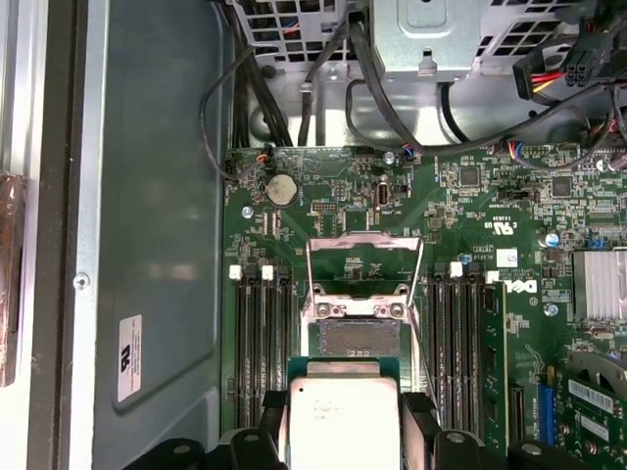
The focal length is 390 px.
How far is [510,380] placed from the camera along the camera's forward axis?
0.796 feet

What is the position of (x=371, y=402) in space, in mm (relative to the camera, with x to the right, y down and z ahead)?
(21, 60, 142)

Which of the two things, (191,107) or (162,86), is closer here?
(162,86)

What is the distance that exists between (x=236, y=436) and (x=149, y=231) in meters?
0.095

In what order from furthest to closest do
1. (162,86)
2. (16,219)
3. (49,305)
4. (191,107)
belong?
(16,219) > (191,107) > (162,86) > (49,305)

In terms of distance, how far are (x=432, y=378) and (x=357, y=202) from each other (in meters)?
0.123

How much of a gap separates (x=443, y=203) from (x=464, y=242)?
29 mm

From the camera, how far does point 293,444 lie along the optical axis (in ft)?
0.467

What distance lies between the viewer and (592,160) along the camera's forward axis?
9.72 inches

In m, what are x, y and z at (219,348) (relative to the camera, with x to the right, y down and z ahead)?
(-0.062, 0.072, 0.257)

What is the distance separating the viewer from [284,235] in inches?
10.17

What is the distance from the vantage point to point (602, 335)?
0.238 meters

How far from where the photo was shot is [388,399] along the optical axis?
14.2 centimetres

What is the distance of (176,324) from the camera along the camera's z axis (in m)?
0.192

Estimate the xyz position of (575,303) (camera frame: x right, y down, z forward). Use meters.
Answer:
(0.165, 0.040, 0.242)

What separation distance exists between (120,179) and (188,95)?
3.45 inches

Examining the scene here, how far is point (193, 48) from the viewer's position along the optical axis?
0.216 m

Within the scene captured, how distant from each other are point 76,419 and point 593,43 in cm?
23.9

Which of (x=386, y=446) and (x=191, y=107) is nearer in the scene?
(x=386, y=446)

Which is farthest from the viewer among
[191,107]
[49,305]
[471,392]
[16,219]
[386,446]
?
[16,219]

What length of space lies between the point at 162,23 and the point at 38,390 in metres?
0.158

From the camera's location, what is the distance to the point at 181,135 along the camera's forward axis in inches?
7.89

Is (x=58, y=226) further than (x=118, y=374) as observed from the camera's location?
No
